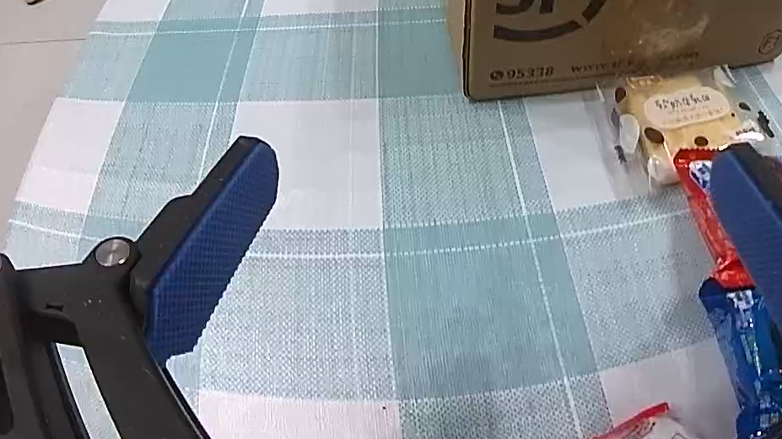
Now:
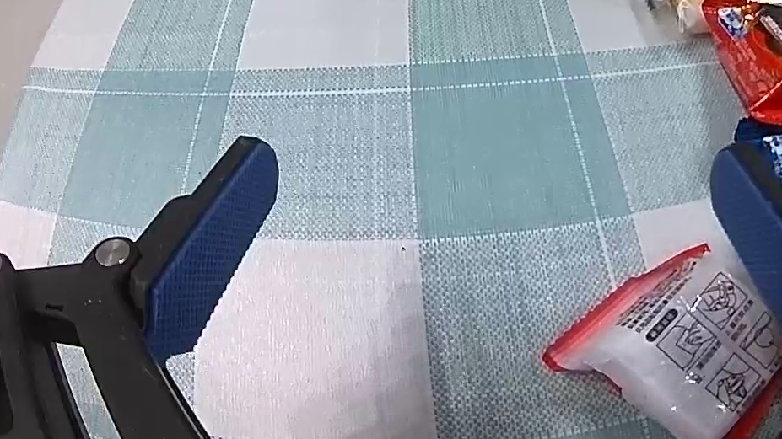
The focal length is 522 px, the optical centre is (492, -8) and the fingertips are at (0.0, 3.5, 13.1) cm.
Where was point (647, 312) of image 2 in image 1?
out of view
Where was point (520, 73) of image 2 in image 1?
[491, 236]
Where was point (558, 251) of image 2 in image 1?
[528, 408]
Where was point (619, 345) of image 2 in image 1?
out of view
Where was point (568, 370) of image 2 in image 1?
out of view
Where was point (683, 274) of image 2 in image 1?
[643, 433]
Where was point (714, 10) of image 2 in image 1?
[686, 164]
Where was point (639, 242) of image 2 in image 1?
[605, 398]
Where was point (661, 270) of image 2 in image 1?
[624, 427]
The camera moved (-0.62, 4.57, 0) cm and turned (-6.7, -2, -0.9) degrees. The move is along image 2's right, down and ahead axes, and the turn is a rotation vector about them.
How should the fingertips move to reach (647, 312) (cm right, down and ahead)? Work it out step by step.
In image 1: out of view, so can't triangulate
Depth ≈ 12.1 cm
Right of the camera ≈ 4.4 cm
Down from the camera ≈ 9.0 cm
From the fingertips = (right, down, depth) − fingertips = (4.4, 9.0, 12.1) − (0.0, 3.5, 13.1) = (4.4, 5.5, -1.0) cm
If I closed now, would that point be between the fingertips? no
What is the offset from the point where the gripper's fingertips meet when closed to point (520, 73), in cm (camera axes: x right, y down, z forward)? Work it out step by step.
In image 1: (491, 236)
Lens distortion: too large to triangulate
Depth ≈ 21.6 cm
Right of the camera = (x − centre x) × depth / focal length = (520 − 492) × 21.6 / 522 = 1.2 cm
Down from the camera = (y − centre y) × depth / focal length = (73 − (-8)) × 21.6 / 522 = 3.4 cm
From the fingertips = (right, down, depth) − fingertips = (1.2, 3.4, 21.6) − (0.0, 3.5, 13.1) = (1.2, -0.1, 8.5) cm
If I closed now, would that point be between the fingertips? no
